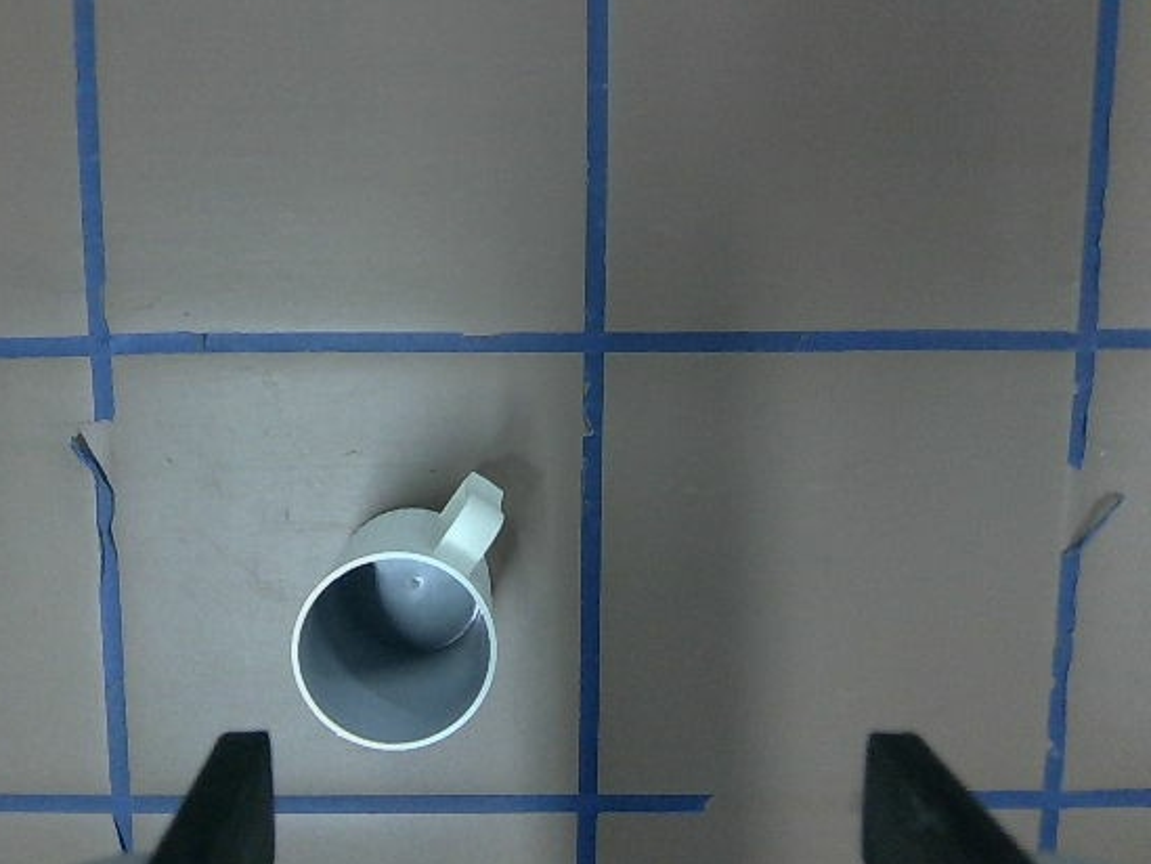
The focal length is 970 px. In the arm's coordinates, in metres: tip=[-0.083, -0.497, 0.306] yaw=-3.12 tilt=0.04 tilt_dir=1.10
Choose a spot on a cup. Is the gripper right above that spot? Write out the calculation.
Cup: pixel (393, 649)
Spot straight below the gripper: (523, 438)
Gap right in the picture ≈ -0.063 m
Gap up in the picture ≈ -0.101 m
Picture right, in the arm's axes = (cos(yaw), sin(yaw)) = (cos(-3.12), sin(-3.12)) = (-1.000, -0.022)
Picture up, in the arm's axes = (-sin(yaw), cos(yaw)) = (0.022, -1.000)
Move = gap right × picture right + gap up × picture up = -0.063 × (-1.000, -0.022) + (-0.101) × (0.022, -1.000) = (0.061, 0.102) m
New position = tip + move = (-0.083, -0.497) + (0.061, 0.102) = (-0.022, -0.395) m
Length of the move = √(0.061² + 0.102²) = 0.119 m
Lined up (within 0.02 m)? 0.119 ≥ 0.02, so no
